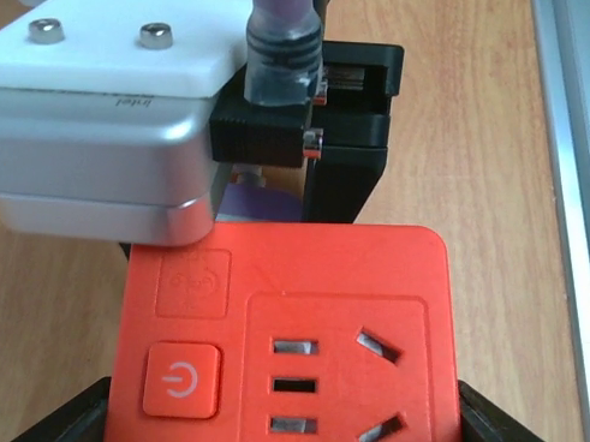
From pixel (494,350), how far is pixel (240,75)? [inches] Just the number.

6.9

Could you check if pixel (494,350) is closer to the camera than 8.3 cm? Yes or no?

no

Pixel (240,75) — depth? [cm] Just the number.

8.0

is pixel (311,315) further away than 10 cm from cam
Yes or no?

no

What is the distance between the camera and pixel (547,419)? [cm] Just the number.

19.5

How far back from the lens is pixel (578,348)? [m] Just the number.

0.206

